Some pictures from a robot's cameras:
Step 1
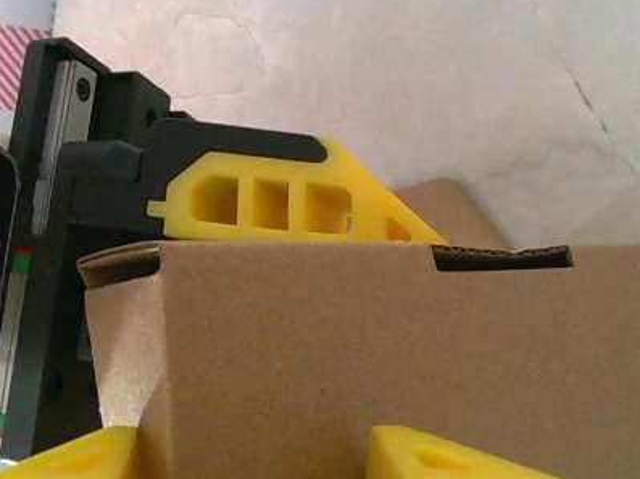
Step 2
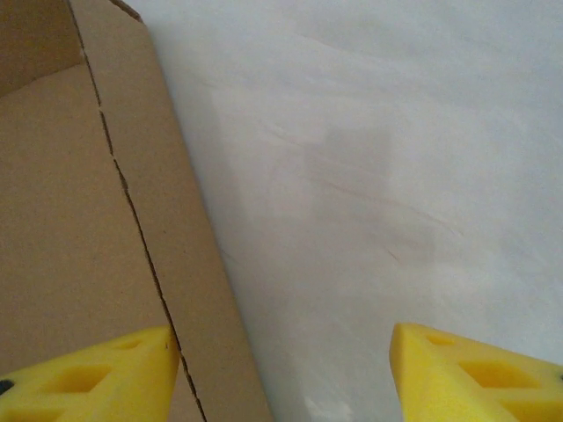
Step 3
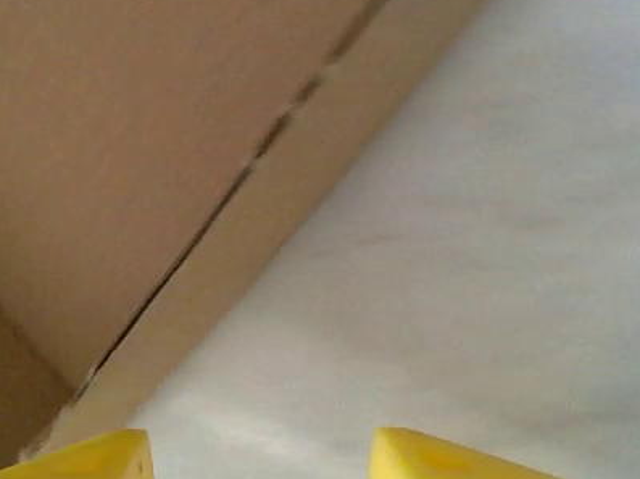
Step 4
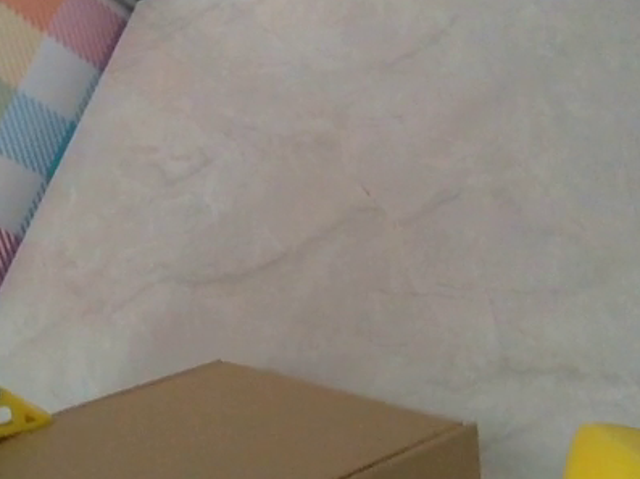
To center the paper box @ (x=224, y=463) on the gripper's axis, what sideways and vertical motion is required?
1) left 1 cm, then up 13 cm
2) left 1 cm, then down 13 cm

2

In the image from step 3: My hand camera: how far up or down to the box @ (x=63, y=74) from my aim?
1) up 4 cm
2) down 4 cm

1

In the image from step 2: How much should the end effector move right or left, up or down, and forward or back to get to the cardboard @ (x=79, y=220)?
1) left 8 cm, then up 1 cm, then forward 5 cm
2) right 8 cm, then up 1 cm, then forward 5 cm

1

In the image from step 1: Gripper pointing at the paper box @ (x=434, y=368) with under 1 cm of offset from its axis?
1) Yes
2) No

2

